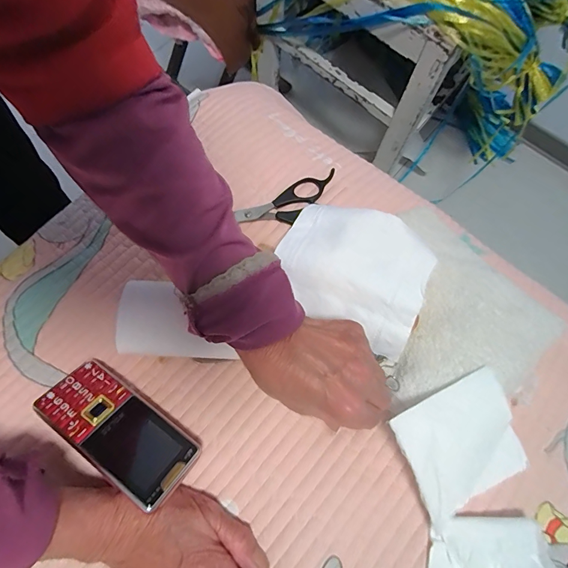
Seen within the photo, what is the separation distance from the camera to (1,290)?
333 millimetres

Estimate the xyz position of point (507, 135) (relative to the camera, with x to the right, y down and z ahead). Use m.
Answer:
(0.643, -0.427, 1.076)

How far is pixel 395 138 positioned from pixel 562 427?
24.74 inches

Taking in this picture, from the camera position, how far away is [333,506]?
0.28 meters

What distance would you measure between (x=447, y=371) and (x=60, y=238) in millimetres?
363

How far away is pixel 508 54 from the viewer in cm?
60.6

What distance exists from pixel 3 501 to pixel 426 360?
302 millimetres

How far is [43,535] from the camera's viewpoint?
23.4cm

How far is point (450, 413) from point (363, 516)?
0.10m

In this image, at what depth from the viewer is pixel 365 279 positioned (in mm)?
295

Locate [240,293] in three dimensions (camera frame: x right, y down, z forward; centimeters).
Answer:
(-2.8, 0.6, 23.7)

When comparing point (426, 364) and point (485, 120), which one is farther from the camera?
point (485, 120)

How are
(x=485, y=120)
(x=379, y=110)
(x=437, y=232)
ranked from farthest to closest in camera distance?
(x=485, y=120) → (x=379, y=110) → (x=437, y=232)

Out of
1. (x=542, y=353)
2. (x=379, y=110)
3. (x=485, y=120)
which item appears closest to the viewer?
(x=542, y=353)

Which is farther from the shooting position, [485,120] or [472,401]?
[485,120]

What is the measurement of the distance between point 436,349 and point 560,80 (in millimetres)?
623

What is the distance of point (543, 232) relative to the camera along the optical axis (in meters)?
1.23

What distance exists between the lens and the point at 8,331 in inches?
12.42

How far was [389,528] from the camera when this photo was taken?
27.9cm

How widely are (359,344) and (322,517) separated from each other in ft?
0.45

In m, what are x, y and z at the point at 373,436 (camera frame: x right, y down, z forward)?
(0.073, 0.124, 0.303)

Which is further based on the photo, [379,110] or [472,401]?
[379,110]

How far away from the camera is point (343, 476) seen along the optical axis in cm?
29.1
